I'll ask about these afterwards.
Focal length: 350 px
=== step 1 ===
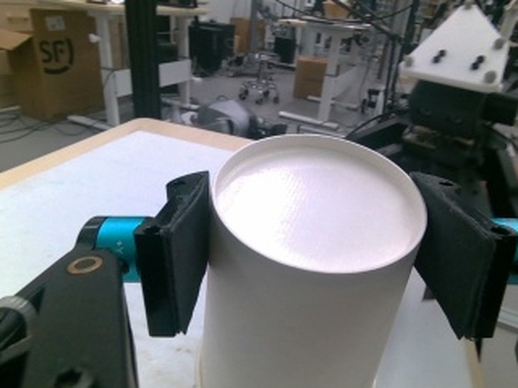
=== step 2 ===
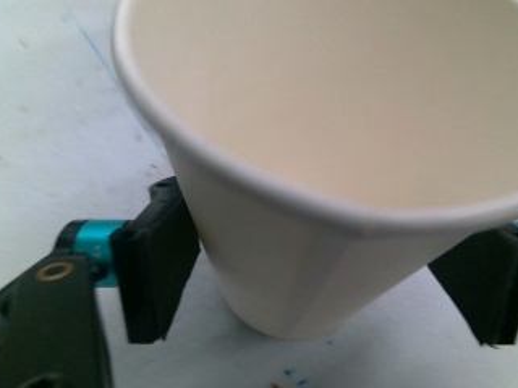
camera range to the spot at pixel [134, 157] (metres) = 0.155
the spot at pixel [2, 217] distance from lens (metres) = 0.135
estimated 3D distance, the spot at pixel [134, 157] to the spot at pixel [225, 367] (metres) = 0.094
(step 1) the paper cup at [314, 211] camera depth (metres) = 0.092
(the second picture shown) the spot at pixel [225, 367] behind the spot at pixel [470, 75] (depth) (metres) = 0.041
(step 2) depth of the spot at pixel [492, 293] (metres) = 0.070
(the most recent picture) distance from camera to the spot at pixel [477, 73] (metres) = 0.065
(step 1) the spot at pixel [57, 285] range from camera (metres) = 0.063
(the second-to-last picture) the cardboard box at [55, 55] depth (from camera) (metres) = 2.202
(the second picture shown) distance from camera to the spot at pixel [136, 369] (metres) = 0.107
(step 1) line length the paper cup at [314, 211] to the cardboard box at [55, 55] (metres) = 2.599
